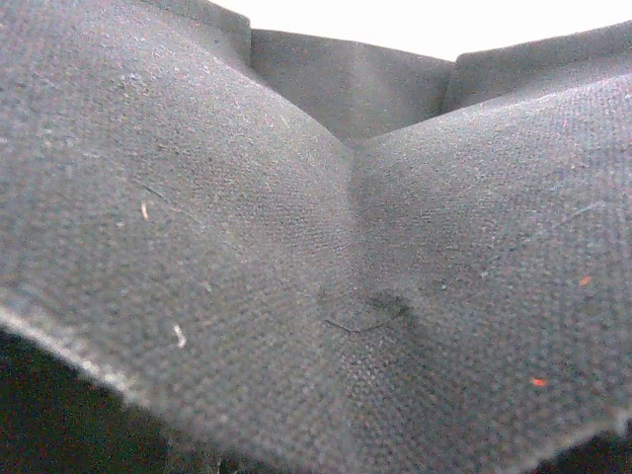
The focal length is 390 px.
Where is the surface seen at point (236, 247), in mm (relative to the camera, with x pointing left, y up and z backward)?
(14, -1, -66)

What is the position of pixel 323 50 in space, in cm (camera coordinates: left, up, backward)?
(-0.1, 12.4, -25.4)

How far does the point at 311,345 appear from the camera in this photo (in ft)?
0.200

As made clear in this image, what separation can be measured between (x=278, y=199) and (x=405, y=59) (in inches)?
8.57

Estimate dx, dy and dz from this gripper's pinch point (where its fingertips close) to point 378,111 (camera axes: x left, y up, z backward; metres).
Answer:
(-0.039, 0.102, -0.103)

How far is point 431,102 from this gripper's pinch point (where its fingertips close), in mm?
173

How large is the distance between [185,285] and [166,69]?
0.060m

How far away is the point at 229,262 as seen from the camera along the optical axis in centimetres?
6.1

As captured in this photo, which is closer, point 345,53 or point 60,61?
point 60,61

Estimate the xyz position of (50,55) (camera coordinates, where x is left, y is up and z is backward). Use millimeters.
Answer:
(45, 31, -64)

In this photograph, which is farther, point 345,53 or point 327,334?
point 345,53

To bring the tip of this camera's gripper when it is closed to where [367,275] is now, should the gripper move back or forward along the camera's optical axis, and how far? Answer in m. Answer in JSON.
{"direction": "back", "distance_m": 0.070}

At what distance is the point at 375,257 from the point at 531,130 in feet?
0.141

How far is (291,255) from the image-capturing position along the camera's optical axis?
0.076 m

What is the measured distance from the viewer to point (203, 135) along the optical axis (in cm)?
8.1

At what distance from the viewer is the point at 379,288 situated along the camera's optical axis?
0.073m

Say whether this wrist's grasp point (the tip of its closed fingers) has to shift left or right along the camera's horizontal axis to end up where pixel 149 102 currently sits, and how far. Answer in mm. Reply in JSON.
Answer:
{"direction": "left", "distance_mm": 32}

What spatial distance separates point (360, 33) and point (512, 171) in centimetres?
22.8

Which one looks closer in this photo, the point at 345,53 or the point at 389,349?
the point at 389,349

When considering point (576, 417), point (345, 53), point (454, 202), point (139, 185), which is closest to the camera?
point (576, 417)

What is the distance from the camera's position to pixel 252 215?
7.6 centimetres

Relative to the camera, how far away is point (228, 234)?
0.067 metres

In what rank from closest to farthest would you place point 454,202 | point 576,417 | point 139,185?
point 576,417
point 139,185
point 454,202

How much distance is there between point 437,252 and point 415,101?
0.213 meters

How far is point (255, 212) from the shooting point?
0.077m

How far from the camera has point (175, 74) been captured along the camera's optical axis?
8.9cm
